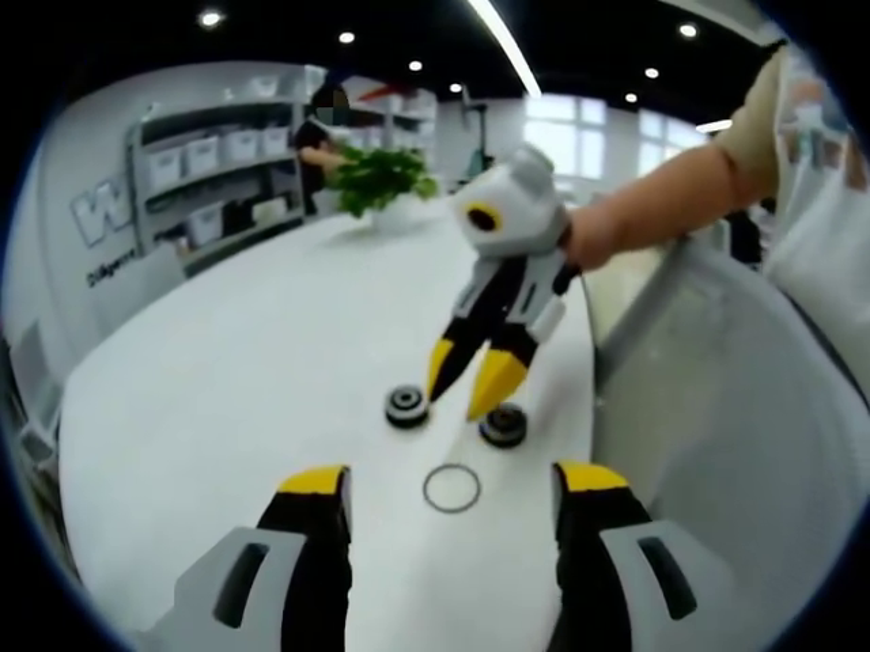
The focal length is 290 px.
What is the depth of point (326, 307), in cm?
46.0
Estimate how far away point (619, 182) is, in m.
3.714
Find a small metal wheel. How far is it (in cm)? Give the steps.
Position in the image: (405, 410)
Edge pixels: (385, 407), (427, 407)
Size in the image = 427 - 385 = 42 px
Real size ≈ 3.8 cm
Depth = focal length × real size / size in the image = 290 × 3.8 / 42 = 26.2 cm
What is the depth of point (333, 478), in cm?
9.1
